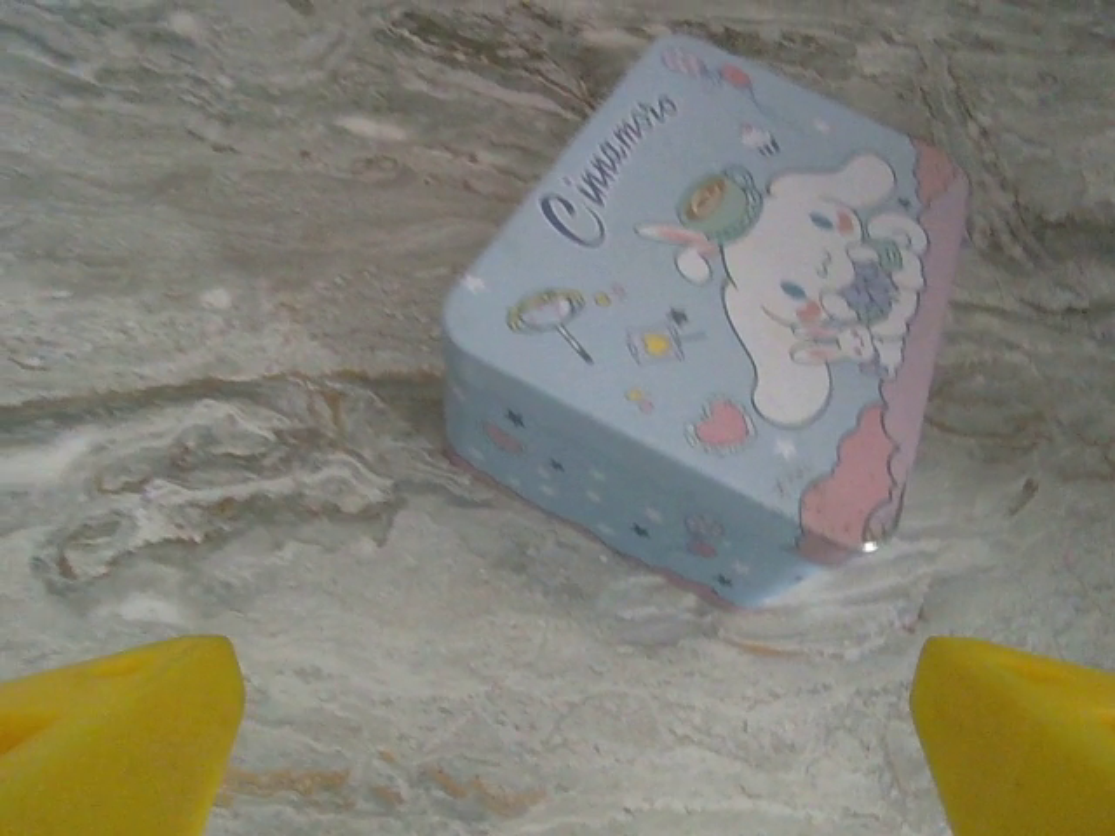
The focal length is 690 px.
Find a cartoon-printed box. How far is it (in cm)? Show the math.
Pixel: (694, 331)
Edge pixels: (507, 224), (922, 418)
Size in pixels = √((922 − 507)² + (418 − 224)²) = 458 px
Actual size ≈ 12.8 cm
Distance from the camera = focal length × actual size ÷ size in pixels = 690 × 12.8 ÷ 458 = 19.3 cm
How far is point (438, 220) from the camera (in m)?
0.293
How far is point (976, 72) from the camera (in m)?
0.431
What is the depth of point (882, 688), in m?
0.224
